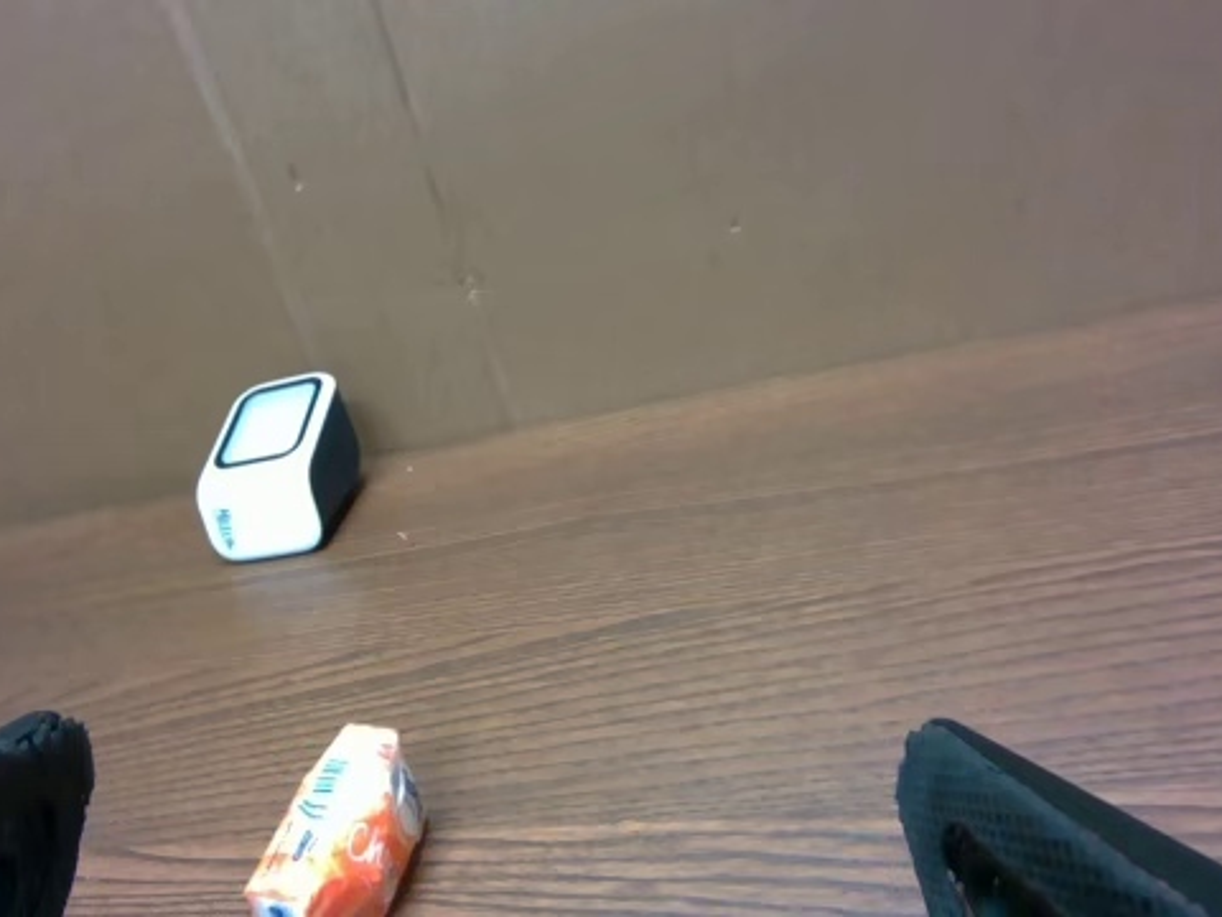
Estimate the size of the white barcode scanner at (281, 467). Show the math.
True size ≈ 11.9 cm
Endpoints: (196, 486), (358, 451)
Size in pixels = √((358 − 196)² + (486 − 451)²) = 166 px
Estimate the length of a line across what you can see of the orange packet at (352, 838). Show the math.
True size ≈ 4.7 cm
Endpoints: (291, 806), (406, 867)
Size in pixels = √((406 − 291)² + (867 − 806)²) = 130 px
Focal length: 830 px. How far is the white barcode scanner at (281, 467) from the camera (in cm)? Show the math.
Depth = focal length × true size ÷ size in pixels = 830 × 11.9 ÷ 166 = 59.5 cm
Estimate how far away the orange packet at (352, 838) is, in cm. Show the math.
Depth = focal length × true size ÷ size in pixels = 830 × 4.7 ÷ 130 = 30.0 cm
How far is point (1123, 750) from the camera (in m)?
0.273
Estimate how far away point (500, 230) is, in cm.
59.6
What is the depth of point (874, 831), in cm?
27.3
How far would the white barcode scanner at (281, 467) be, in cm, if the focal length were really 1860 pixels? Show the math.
Depth = focal length × true size ÷ size in pixels = 1860 × 11.9 ÷ 166 = 133.3 cm
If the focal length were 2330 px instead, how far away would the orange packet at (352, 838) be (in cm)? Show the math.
Depth = focal length × true size ÷ size in pixels = 2330 × 4.7 ÷ 130 = 84.2 cm
